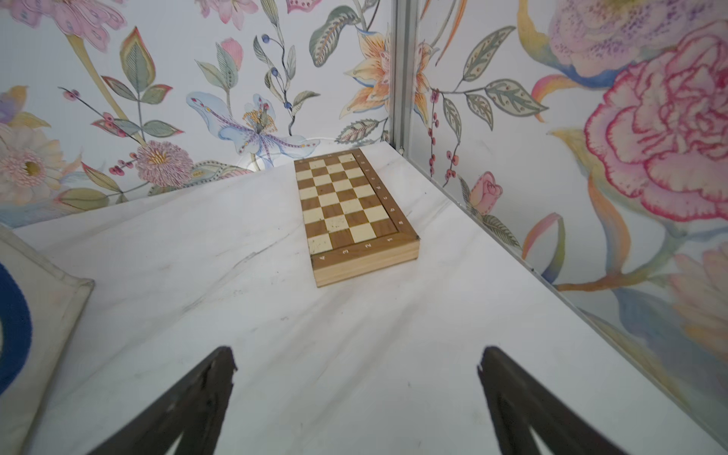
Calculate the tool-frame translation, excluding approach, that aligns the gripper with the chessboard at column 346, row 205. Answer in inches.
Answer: left 0.6, down 2.0
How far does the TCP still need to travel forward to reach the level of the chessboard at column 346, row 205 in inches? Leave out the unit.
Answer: 10.1
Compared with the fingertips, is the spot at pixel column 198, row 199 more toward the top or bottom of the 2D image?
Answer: top
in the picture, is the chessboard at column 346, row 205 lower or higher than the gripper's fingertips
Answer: higher
